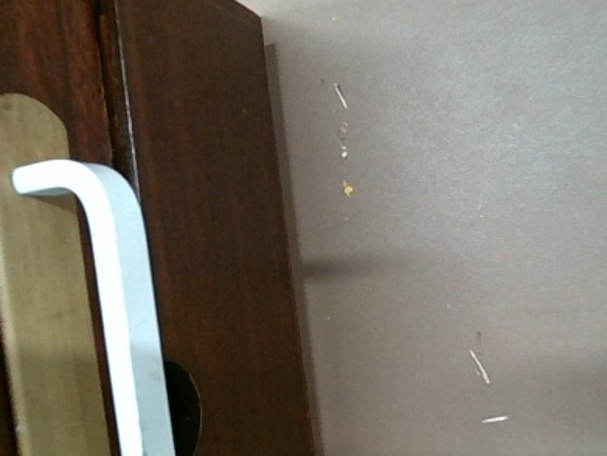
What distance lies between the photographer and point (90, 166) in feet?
0.507

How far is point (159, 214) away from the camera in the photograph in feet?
0.679

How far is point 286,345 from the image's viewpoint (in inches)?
10.99

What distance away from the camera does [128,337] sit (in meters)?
0.147

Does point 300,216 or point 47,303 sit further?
point 300,216

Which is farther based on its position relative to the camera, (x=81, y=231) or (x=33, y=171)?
(x=81, y=231)

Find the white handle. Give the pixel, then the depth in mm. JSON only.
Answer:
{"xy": [135, 365], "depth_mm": 148}

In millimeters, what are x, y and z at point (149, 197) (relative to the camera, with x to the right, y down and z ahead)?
(-51, -10, 204)

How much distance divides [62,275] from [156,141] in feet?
0.206

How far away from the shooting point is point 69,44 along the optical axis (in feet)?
0.614

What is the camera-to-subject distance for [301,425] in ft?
0.927

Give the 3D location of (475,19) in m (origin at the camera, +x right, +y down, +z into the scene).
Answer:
(0.074, -0.089, 0.263)

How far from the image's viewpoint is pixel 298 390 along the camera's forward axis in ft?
0.933

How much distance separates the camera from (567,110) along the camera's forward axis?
247mm

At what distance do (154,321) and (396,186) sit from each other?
0.154 m

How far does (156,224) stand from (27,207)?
0.050 m

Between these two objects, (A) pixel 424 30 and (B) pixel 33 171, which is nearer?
(B) pixel 33 171

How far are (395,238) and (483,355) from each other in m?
0.067
